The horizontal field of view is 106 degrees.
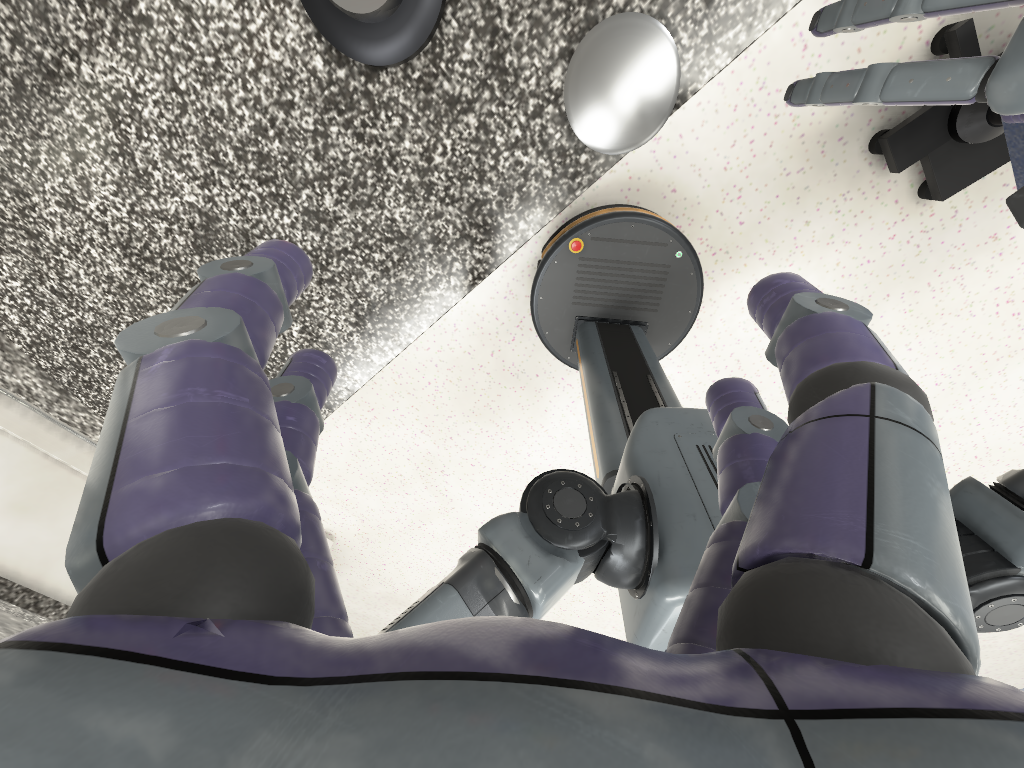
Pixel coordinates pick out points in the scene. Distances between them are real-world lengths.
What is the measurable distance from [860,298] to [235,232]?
204.9 cm

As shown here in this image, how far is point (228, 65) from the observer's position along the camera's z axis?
1.758ft

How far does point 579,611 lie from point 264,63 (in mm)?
3276

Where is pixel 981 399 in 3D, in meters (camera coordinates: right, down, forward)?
(2.095, 0.069, 1.732)

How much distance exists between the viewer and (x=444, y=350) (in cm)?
179.5

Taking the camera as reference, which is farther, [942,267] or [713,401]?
[942,267]

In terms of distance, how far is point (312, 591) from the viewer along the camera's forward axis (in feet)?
0.160

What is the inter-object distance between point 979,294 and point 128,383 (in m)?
2.379

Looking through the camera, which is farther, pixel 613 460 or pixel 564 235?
pixel 564 235

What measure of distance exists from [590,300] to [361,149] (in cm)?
92.2

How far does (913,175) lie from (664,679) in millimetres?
1993

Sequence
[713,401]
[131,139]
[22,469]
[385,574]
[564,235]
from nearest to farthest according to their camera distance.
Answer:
[713,401]
[131,139]
[564,235]
[22,469]
[385,574]

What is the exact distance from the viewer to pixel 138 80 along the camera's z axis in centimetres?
55.3

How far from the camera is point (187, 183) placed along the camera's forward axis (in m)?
0.621

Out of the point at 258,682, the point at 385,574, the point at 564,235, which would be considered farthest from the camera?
the point at 385,574

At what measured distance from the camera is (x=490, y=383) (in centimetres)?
187.3

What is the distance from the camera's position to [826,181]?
1338 mm

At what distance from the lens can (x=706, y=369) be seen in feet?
5.744

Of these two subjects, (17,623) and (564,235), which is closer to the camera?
(564,235)

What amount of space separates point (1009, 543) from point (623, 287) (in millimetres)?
1050

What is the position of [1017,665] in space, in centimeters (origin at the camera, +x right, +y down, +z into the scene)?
(370.0, 206.1, 284.2)

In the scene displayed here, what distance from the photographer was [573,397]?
1881 millimetres

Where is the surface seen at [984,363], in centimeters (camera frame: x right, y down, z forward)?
(199.9, -8.7, 164.3)
